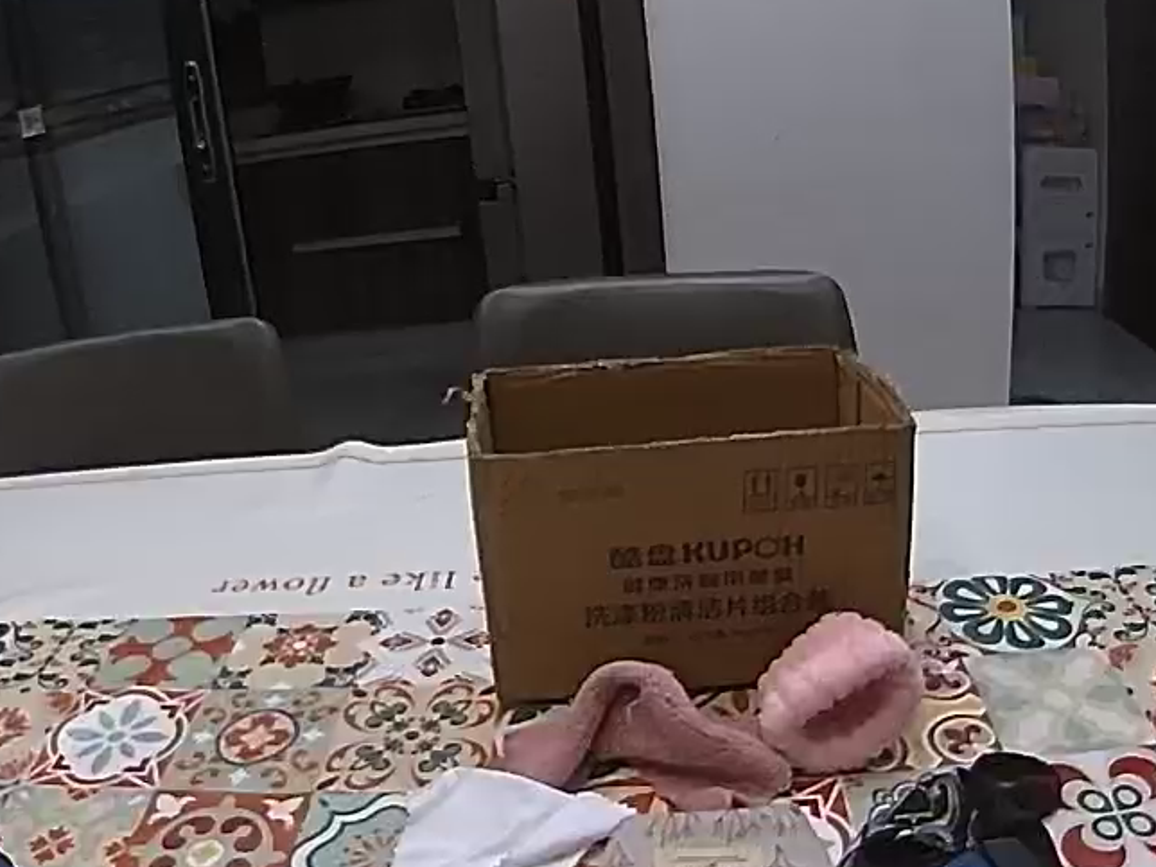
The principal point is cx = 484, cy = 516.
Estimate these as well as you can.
Question: position of the pink fluffy slipper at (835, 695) wrt camera, x right, y down, z forward, units millimeters?
Answer: (171, 77, 508)

Question: Give me the signed offset of the pink fuzzy sock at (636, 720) from the camera along each of the axes x right, y down, z forward, in millimeters.
Answer: (77, 90, 531)

